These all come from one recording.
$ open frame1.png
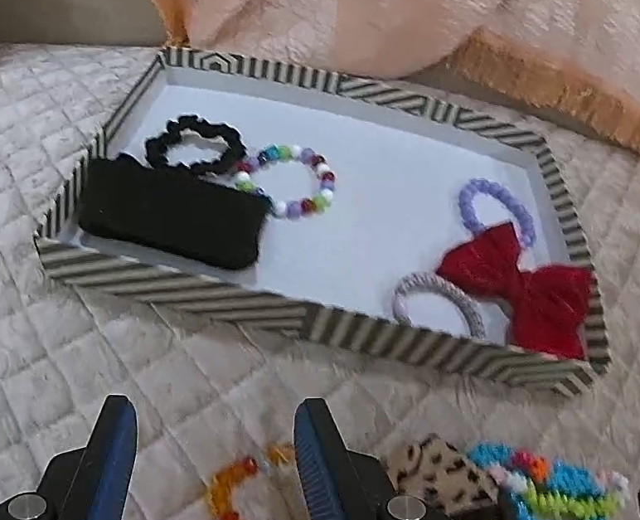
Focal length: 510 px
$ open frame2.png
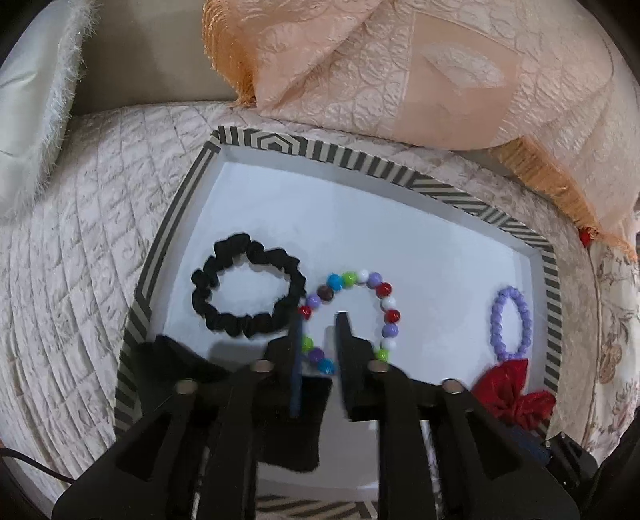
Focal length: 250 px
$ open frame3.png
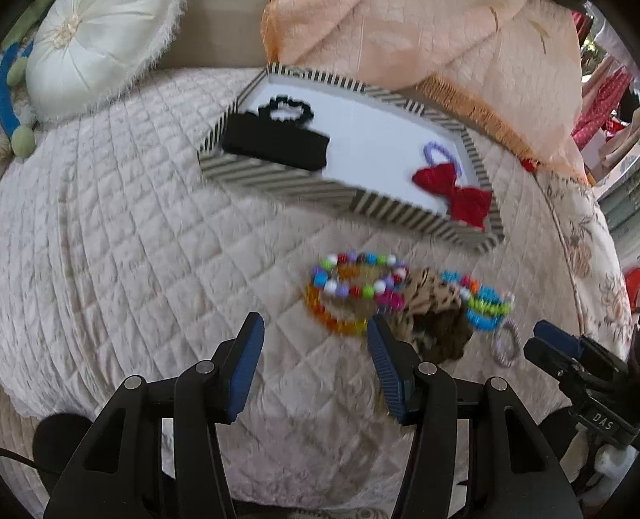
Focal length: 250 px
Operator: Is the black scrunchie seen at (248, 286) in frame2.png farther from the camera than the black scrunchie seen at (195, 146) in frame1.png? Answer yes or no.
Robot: No
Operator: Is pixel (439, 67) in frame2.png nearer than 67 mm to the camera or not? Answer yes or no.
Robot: No
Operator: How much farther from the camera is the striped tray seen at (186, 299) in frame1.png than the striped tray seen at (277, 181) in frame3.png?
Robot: 41 mm
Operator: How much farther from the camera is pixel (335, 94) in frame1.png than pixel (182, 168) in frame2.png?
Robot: 227 mm
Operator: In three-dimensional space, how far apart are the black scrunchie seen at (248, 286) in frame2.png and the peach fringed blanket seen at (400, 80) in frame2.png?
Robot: 208 mm
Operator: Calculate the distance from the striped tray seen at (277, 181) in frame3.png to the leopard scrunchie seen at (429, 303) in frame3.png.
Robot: 161 mm
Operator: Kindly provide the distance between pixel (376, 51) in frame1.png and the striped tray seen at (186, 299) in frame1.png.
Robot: 316 mm
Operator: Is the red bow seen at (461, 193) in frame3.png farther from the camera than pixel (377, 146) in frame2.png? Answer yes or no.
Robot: Yes
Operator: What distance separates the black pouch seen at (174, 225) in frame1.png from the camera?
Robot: 273 mm
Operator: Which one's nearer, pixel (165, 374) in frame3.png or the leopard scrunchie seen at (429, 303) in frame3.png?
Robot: Pixel (165, 374) in frame3.png
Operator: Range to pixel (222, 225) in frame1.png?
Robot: 279 mm
